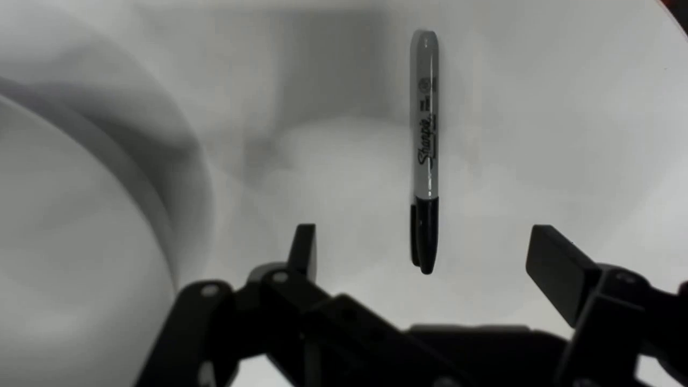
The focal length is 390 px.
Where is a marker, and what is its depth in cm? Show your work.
Position in the image: (427, 134)
Endpoints: (423, 273), (424, 30)
Span in the image = sqrt((424 - 423)^2 + (273 - 30)^2) = 243 px
Actual span: about 13.4 cm
Depth = focal length * actual span / span in the image = 390 * 13.4 / 243 = 21.5 cm
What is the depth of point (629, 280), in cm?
11.3
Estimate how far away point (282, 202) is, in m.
0.22
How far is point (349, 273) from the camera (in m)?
0.24
